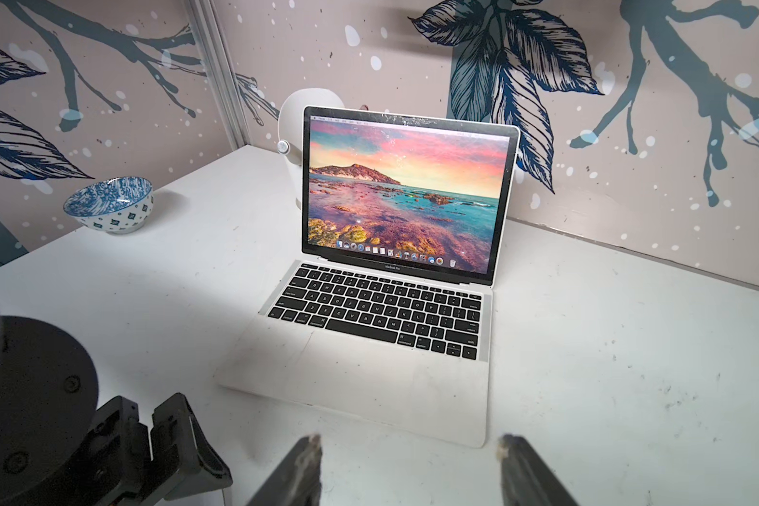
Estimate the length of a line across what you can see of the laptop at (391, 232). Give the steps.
Real size ≈ 35.1 cm
Edge pixels: (348, 413), (420, 117)
Size in pixels = √((420 − 348)² + (413 − 117)²) = 305 px
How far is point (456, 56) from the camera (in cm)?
54.9
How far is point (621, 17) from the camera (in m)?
0.440
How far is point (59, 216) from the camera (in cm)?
57.9
